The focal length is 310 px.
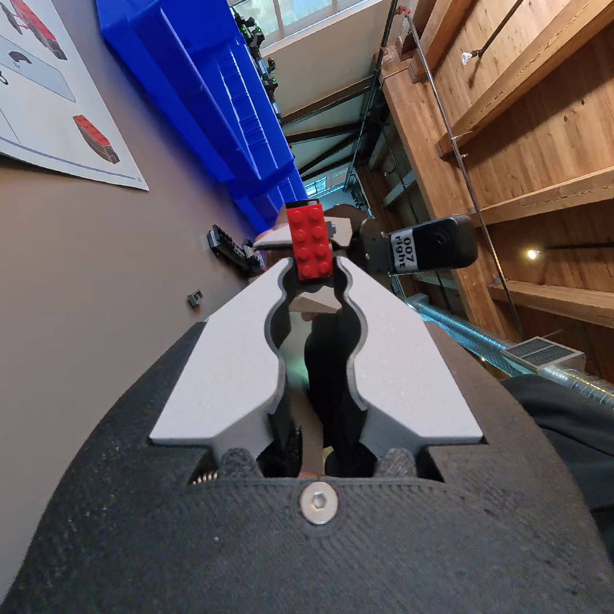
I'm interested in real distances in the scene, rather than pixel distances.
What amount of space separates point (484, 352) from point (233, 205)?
4.685 metres

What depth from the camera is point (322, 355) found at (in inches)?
15.66

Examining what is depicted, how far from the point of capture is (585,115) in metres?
2.563

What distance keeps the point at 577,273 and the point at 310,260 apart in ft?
14.651

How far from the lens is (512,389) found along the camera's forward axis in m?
0.373

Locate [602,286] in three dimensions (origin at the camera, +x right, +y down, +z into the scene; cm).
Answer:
(306.8, -22.1, 313.5)

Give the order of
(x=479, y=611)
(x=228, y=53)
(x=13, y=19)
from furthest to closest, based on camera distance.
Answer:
(x=228, y=53) → (x=13, y=19) → (x=479, y=611)

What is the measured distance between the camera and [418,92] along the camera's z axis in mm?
4578

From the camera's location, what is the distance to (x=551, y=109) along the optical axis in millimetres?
2861

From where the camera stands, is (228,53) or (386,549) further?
(228,53)

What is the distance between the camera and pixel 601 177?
2365 millimetres

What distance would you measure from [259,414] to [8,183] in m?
0.128

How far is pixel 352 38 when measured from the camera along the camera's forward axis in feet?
13.186

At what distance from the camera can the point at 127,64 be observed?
256 mm

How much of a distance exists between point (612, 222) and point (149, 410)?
399.4 cm

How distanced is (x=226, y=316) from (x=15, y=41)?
6.88 inches

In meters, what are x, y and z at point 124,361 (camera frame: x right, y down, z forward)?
(-0.078, 0.023, 0.139)

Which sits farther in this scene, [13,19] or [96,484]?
[13,19]

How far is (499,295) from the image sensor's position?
4621 millimetres

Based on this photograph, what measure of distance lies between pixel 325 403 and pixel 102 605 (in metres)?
0.388

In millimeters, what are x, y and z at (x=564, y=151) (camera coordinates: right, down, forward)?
(2521, -1527, 2898)

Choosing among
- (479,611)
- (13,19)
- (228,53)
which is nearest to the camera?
(479,611)

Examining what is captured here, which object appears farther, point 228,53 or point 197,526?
point 228,53
